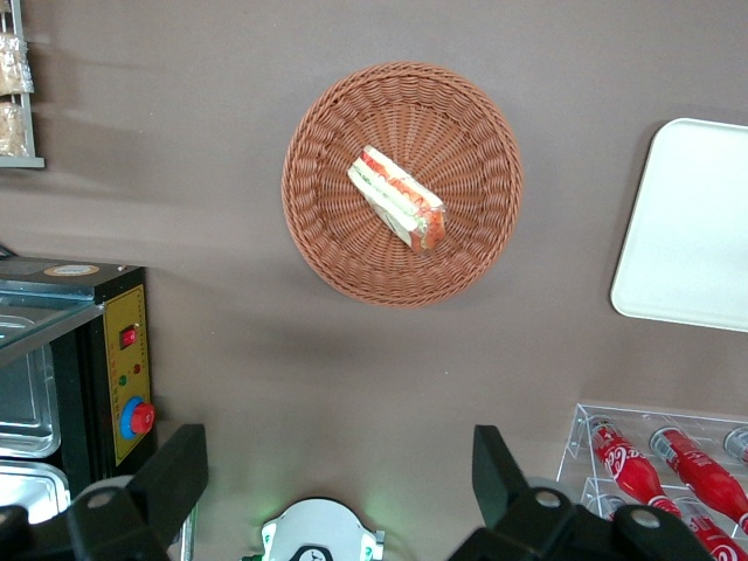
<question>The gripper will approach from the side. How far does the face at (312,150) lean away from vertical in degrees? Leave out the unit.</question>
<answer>33</answer>
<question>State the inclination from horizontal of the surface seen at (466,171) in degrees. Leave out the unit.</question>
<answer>2</answer>
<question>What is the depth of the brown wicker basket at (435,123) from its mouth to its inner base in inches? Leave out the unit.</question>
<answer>1.9</answer>
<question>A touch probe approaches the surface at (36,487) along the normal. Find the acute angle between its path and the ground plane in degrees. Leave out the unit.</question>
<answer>88</answer>
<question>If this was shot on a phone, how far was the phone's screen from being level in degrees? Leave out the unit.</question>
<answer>14</answer>
